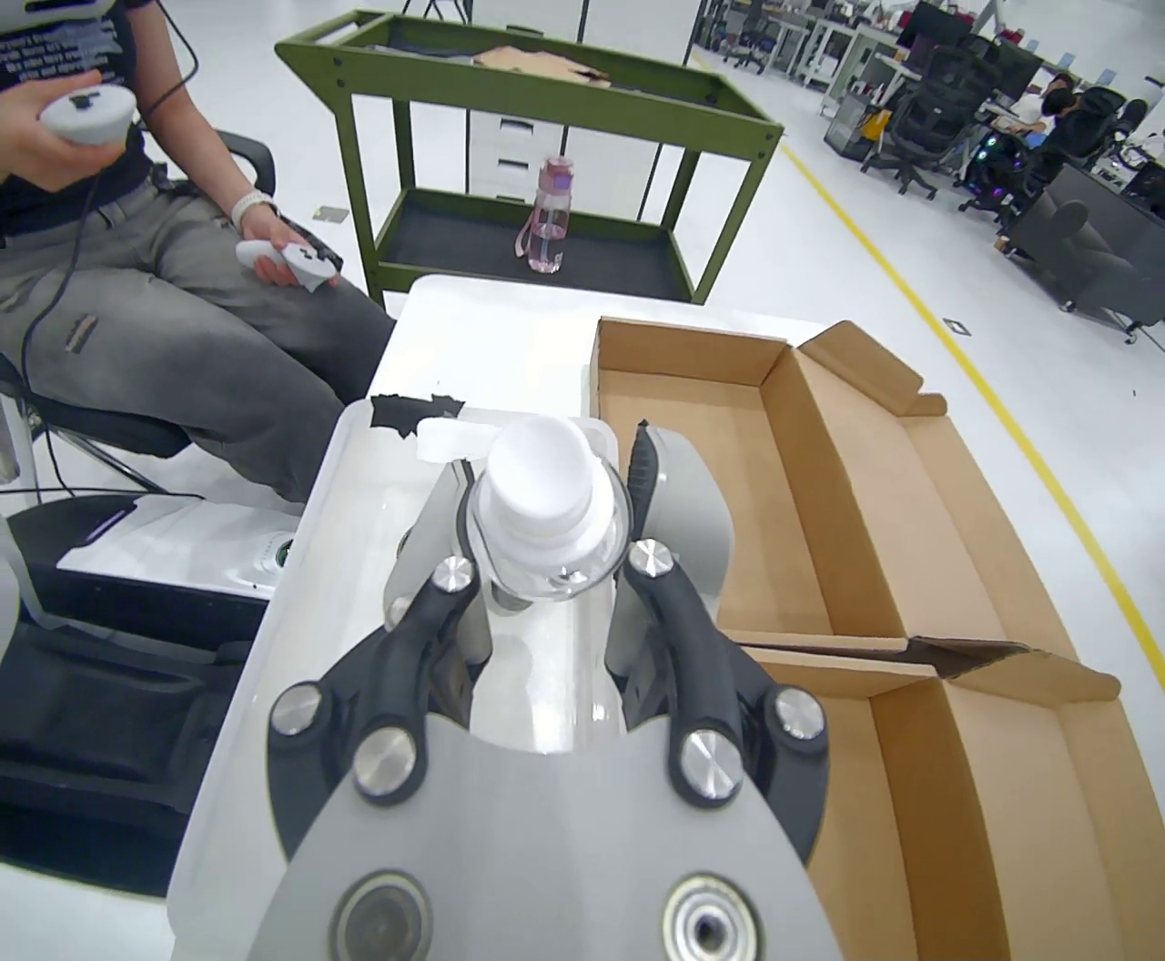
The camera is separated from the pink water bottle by 90.4 centimetres.
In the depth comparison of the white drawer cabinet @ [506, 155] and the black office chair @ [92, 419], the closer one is the black office chair.
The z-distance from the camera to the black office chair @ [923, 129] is 261.7 centimetres.
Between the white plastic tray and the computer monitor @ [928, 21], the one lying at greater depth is the computer monitor.
